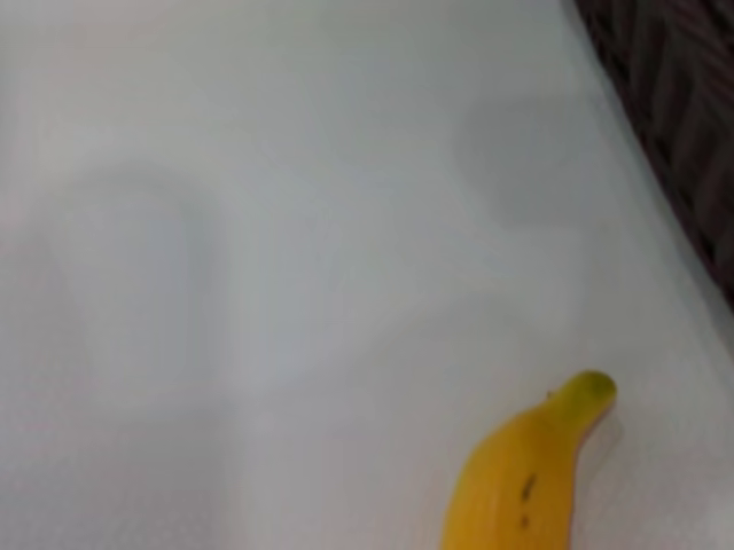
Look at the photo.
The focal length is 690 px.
**Is the surface at (x=415, y=477) more than 420 mm from where the picture was taken?
A) No B) Yes**
A

**camera to the surface at (x=104, y=69) distance pls
A) 76 mm B) 36 mm C) 161 mm D) 340 mm**
D

**Can you see whether the surface at (x=189, y=207) or the surface at (x=643, y=502) is farther from the camera?
A) the surface at (x=643, y=502) B) the surface at (x=189, y=207)**
B

**distance camera the surface at (x=596, y=197)
A) 526 mm B) 298 mm C) 927 mm D) 169 mm**
B

**How far off is the surface at (x=416, y=123) from whoever took this picture?
A) 163 mm B) 83 mm C) 318 mm**
C

**Where along the depth axis is the surface at (x=220, y=64), counting from the camera?
A) 89 mm B) 174 mm C) 338 mm D) 657 mm**
C

**So how far is the surface at (x=416, y=123) from the surface at (x=189, y=207)?
A) 71 mm B) 109 mm C) 46 mm**
B

